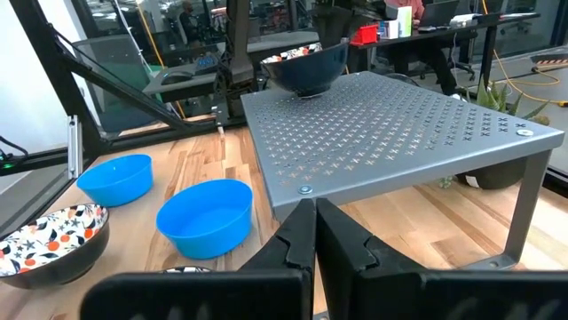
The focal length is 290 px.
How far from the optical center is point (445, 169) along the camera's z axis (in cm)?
20.4

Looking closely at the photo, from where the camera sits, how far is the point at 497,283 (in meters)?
0.035

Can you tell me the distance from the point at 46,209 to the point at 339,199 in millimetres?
569

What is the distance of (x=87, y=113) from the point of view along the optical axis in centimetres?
67.4

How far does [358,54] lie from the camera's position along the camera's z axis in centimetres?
248.3

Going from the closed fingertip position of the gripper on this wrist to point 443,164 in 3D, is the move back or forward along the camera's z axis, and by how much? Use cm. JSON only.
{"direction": "forward", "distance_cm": 9.2}

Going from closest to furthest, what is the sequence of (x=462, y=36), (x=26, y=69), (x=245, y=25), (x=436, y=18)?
1. (x=245, y=25)
2. (x=26, y=69)
3. (x=436, y=18)
4. (x=462, y=36)

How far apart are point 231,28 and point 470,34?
345.6cm

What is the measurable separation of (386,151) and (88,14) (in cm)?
391.4

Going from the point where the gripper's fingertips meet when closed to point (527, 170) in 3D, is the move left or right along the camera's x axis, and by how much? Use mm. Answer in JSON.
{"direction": "right", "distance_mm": 193}

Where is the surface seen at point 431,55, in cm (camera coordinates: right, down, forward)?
(150.1, -110.4, 298.5)

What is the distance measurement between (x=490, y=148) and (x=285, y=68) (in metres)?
0.230

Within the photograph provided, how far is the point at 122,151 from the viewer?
74.0 centimetres

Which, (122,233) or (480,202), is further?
(122,233)

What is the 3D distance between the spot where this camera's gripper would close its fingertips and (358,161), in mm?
120

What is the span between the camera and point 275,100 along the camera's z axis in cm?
40.5

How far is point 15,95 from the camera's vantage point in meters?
2.263

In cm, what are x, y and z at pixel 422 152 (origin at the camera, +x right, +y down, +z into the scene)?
(10.1, -0.7, 21.7)

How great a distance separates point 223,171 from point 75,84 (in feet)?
1.350

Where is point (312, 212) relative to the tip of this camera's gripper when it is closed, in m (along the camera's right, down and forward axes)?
(-0.002, -0.003, -0.018)

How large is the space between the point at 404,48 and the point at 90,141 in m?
2.925

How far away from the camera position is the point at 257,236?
14.47 inches

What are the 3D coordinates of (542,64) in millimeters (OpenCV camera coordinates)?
(3445, -1315, 3863)

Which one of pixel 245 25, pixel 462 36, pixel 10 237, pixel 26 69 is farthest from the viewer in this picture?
pixel 462 36

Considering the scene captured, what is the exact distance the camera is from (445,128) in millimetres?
246

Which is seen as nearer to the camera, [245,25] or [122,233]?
[122,233]

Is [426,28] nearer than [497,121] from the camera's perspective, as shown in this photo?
No
